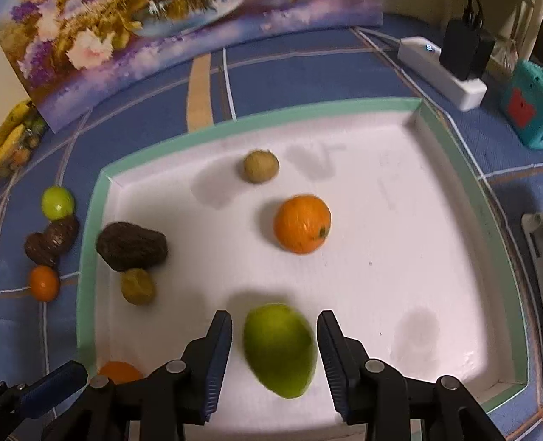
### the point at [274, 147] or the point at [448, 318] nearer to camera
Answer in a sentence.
I'd say the point at [448, 318].

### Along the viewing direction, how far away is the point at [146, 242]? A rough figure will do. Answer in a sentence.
The point at [146, 242] sits about 16 cm away.

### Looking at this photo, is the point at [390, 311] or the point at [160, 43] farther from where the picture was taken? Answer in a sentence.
The point at [160, 43] is more distant.

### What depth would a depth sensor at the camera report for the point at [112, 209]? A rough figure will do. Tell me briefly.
Approximately 20 cm.

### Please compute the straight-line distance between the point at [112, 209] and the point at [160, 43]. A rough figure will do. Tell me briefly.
Somewhere around 26 cm.

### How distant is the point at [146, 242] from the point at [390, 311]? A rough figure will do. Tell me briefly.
About 16 cm, straight-line.

